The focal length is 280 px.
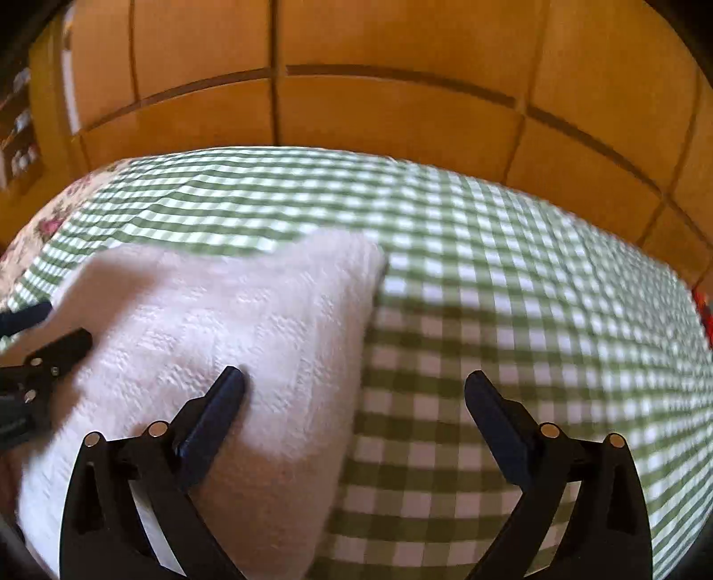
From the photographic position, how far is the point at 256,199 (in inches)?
11.46

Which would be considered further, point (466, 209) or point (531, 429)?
point (466, 209)

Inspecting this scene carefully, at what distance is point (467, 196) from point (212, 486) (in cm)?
37.0

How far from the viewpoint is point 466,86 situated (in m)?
0.28

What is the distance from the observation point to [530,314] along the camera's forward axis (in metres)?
0.20

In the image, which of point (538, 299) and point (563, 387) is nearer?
point (563, 387)

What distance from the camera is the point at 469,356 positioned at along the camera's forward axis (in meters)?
0.17

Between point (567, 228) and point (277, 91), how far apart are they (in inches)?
19.68

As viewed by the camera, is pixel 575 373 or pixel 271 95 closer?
pixel 575 373

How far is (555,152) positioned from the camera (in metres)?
0.30

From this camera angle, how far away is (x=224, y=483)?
0.278 feet

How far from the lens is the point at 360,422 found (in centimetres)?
14.1

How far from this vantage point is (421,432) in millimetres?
137

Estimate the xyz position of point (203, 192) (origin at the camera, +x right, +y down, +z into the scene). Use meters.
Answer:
(-0.202, -0.138, 0.302)

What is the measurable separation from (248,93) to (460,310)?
477 millimetres

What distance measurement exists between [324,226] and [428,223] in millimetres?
107

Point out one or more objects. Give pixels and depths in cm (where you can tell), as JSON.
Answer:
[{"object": "bed", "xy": [513, 277], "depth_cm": 22.8}, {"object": "pants", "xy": [232, 321]}]

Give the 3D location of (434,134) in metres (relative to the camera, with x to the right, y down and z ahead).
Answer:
(0.118, -0.249, 0.355)
